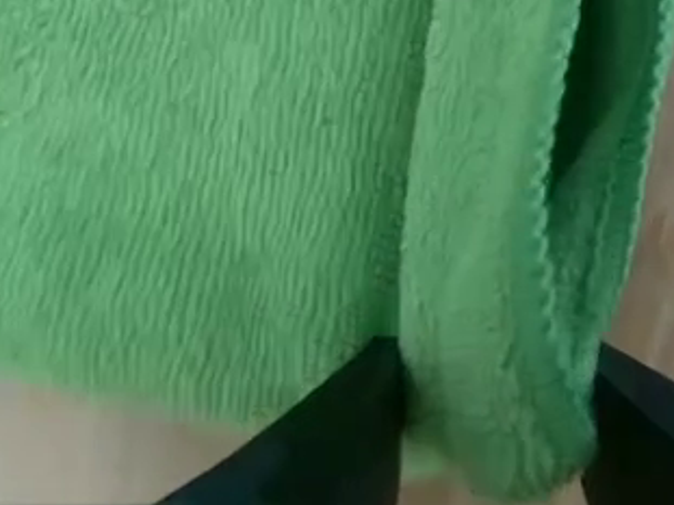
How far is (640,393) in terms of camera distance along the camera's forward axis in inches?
3.16

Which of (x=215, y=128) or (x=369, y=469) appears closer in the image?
(x=369, y=469)

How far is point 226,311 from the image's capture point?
11.9 cm

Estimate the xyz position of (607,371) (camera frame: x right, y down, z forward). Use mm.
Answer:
(35, 15, 88)

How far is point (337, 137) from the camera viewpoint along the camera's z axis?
11.7 cm

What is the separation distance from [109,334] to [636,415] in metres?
0.085

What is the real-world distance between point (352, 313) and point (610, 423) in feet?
0.152

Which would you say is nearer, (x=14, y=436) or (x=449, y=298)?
(x=449, y=298)

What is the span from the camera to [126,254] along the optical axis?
12.2cm

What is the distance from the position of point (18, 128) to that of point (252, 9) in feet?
0.147

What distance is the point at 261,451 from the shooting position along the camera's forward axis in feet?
0.230

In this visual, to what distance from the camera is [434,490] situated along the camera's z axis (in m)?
0.115

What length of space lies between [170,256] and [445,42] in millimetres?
57

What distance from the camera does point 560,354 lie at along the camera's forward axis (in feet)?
0.302

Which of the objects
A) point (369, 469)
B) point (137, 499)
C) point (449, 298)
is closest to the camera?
point (369, 469)

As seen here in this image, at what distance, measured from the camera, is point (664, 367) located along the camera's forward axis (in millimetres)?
110

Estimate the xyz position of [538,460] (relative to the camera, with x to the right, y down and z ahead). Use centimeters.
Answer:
(2.8, 2.9, 9.4)

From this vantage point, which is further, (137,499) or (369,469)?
(137,499)

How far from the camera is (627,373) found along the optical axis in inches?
3.40

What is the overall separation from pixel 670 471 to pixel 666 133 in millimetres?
64

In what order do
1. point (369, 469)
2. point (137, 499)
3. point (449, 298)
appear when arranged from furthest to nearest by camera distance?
1. point (137, 499)
2. point (449, 298)
3. point (369, 469)

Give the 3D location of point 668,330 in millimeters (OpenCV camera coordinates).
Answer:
(55, 13, 110)

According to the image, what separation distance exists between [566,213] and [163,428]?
0.076 metres
